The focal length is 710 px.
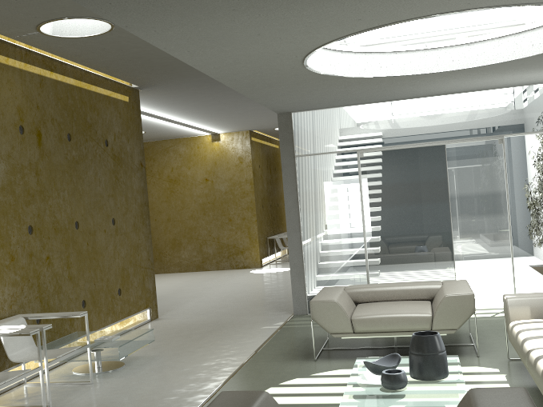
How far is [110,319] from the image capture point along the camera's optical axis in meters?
8.58

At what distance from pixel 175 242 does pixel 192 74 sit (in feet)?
27.8

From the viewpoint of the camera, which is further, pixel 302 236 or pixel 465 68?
pixel 302 236

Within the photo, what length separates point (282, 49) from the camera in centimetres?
558

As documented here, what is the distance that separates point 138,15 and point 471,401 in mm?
2814

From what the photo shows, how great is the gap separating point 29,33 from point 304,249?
4.52 metres

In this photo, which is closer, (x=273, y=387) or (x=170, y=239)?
(x=273, y=387)

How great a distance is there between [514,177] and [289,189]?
708 cm

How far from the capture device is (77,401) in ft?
19.0

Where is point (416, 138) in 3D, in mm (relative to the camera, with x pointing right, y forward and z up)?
(1832, 9158, 821)

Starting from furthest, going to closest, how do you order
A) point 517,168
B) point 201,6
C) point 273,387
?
point 517,168, point 273,387, point 201,6

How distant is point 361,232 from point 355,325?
2866mm

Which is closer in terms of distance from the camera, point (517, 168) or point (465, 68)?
point (465, 68)

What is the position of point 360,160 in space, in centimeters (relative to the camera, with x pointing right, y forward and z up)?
(114, 926, 56)

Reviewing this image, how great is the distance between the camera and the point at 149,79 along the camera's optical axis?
9.44m

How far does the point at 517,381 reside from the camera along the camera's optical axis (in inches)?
217

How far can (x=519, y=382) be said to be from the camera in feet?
18.0

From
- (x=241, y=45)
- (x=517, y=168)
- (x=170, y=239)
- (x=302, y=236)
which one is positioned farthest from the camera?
(x=170, y=239)

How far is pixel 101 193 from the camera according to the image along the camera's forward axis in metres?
8.64

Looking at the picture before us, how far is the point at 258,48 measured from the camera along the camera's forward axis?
5.44 meters

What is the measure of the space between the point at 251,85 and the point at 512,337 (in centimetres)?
339

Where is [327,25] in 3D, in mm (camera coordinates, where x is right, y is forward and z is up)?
(383, 4950, 1222)

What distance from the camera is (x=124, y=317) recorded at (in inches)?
353
